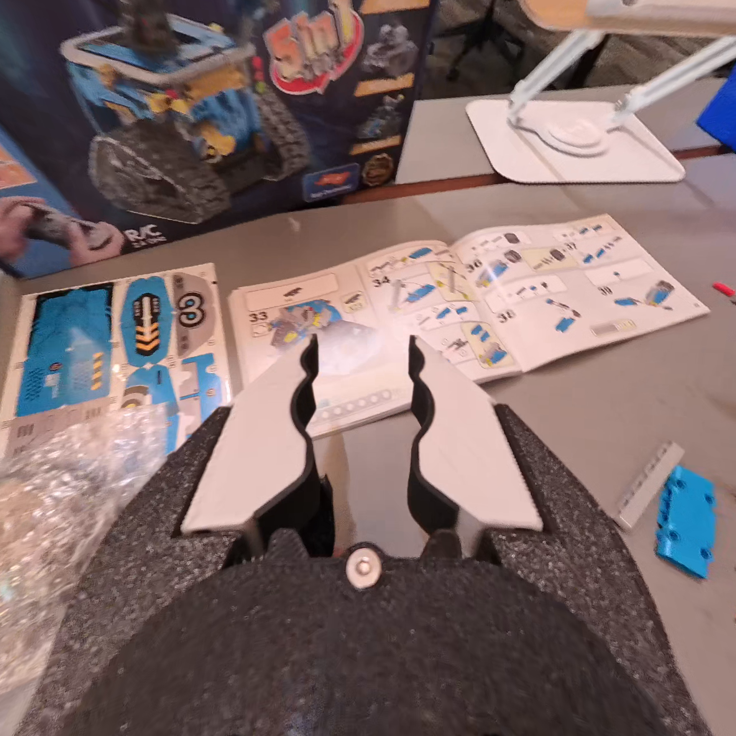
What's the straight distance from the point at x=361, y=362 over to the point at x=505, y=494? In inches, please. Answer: Approximately 5.9 inches
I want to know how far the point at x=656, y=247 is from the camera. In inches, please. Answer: Approximately 11.5 inches
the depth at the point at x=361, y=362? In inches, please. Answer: Approximately 8.2 inches
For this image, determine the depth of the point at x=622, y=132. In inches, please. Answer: Approximately 14.9 inches
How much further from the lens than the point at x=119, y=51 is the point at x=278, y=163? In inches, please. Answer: Approximately 3.4 inches
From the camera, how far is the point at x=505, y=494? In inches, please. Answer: Approximately 2.7 inches
